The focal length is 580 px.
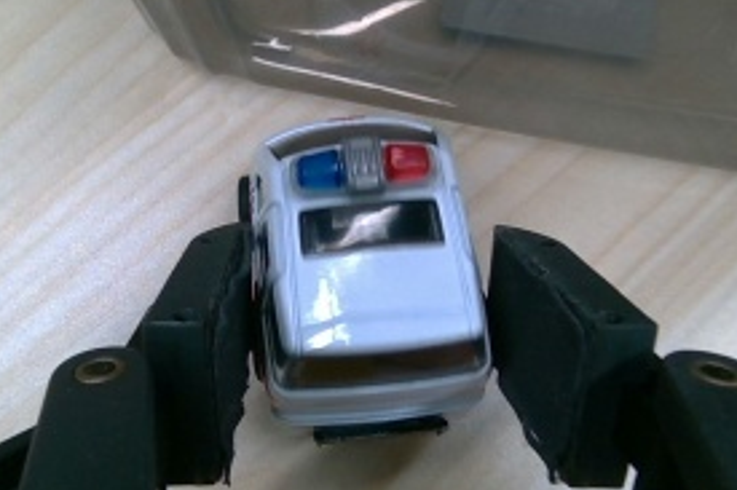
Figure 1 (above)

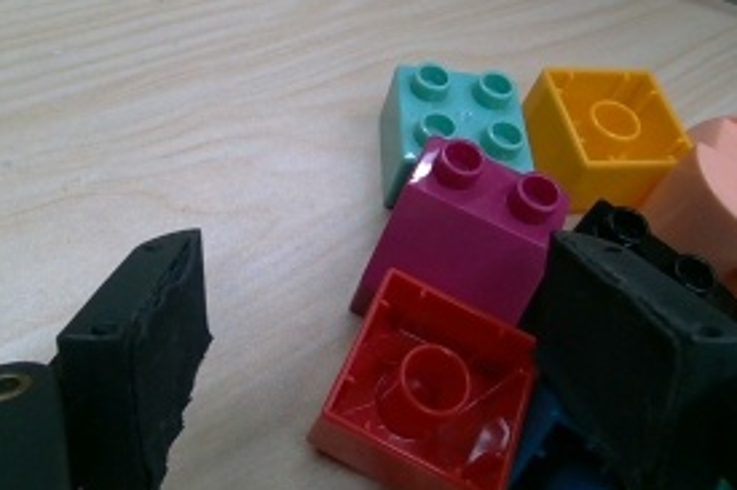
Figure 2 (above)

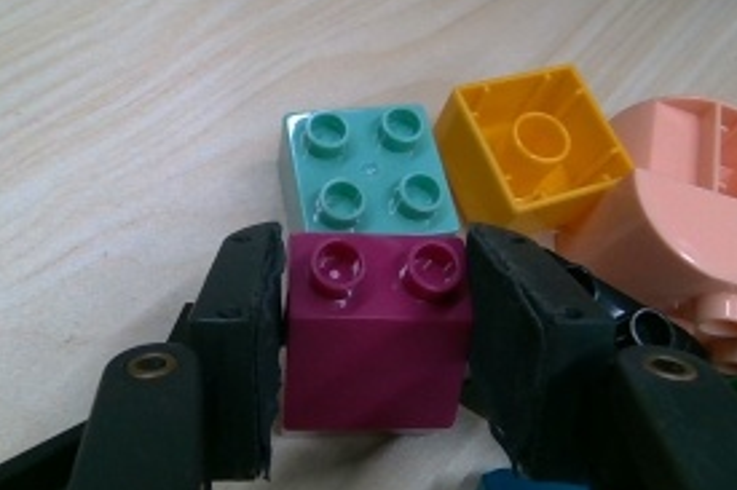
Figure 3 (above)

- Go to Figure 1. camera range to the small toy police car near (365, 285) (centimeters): 8.6
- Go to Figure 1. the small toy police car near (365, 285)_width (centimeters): 3.4
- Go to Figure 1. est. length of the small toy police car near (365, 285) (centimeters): 4.8
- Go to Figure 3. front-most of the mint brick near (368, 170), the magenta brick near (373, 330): magenta brick
